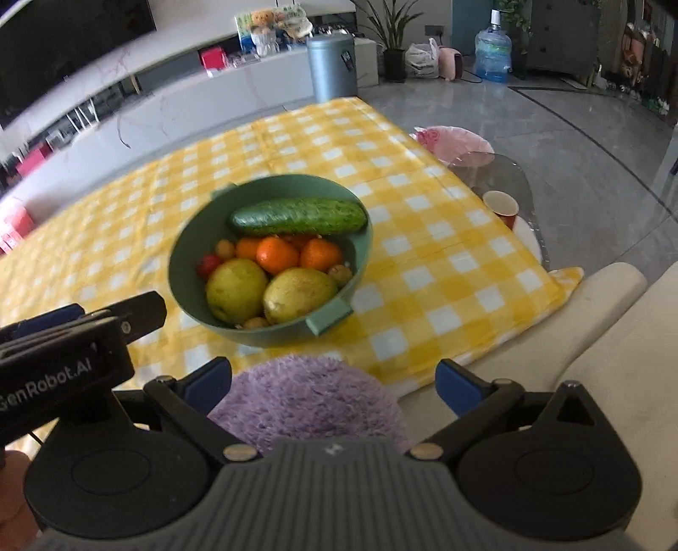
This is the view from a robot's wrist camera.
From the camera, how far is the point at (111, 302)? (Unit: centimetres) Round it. 36
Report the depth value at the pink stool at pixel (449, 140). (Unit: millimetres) 855
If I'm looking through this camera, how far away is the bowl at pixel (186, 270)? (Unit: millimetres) 297
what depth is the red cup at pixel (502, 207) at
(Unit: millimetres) 581
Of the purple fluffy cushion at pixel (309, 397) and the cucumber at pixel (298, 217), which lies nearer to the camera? purple fluffy cushion
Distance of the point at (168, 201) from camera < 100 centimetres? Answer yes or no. yes
